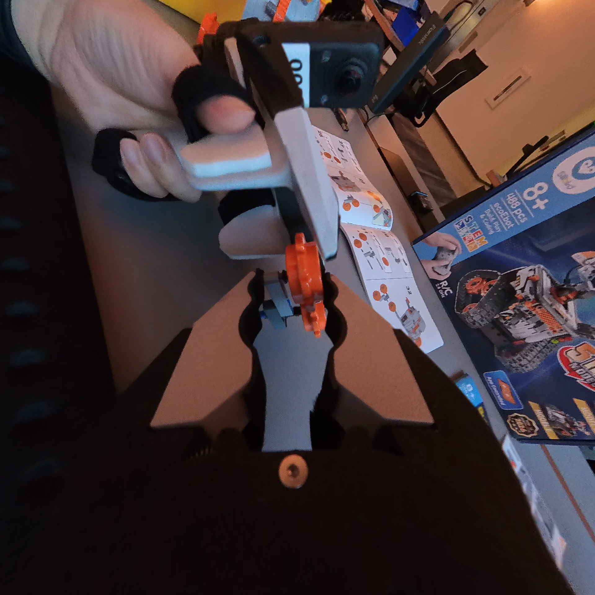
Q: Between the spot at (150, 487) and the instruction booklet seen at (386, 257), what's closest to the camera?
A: the spot at (150, 487)
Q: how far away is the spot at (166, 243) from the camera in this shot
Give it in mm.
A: ~174 mm
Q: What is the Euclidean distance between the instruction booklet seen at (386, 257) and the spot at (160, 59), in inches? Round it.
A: ~11 in
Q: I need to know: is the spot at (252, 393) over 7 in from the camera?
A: no
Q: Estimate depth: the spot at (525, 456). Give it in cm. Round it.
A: ~35 cm
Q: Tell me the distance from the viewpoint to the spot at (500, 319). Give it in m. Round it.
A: ~0.34 m
